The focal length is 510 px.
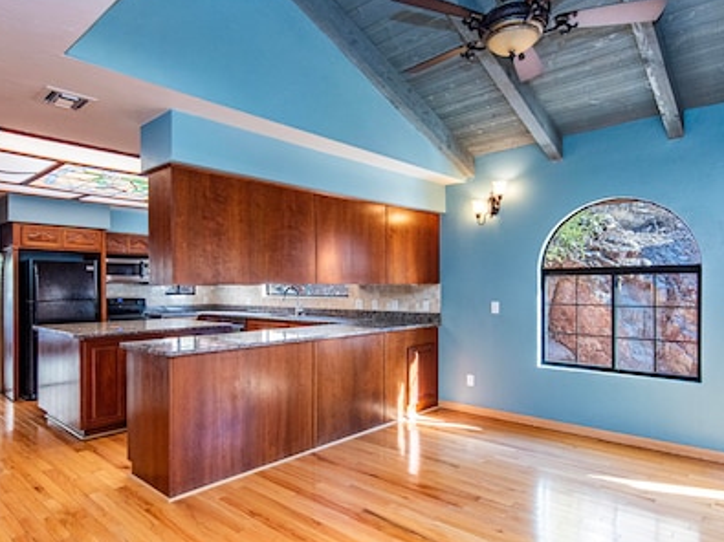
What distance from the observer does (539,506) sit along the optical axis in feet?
9.85

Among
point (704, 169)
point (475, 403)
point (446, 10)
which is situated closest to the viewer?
point (446, 10)

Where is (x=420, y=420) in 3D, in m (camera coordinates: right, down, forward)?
(0.53, 1.40, 4.80)

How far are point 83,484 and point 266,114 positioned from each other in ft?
8.70

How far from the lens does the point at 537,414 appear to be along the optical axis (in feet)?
15.3

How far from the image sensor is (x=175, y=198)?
10.3ft

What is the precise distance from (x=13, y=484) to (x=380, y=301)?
3.76 meters

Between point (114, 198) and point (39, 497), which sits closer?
point (39, 497)

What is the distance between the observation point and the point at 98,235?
20.0 feet

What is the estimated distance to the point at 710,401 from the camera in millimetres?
3869

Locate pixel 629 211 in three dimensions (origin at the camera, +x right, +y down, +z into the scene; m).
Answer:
(2.79, -0.62, 5.58)

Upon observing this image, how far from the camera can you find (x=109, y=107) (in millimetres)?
2959

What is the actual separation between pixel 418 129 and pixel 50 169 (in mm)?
3287

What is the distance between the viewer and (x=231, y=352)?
10.7 feet

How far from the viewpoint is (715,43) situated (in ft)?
11.2

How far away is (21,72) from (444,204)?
12.6ft

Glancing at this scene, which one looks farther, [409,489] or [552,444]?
[552,444]

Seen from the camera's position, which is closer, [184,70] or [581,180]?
[184,70]

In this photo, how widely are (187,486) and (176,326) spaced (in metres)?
1.75

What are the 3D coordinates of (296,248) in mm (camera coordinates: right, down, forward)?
(-537, -179, 4023)

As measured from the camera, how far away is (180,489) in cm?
300

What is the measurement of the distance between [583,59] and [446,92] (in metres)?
1.03

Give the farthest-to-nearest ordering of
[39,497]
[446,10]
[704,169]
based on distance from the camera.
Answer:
[704,169] > [39,497] > [446,10]
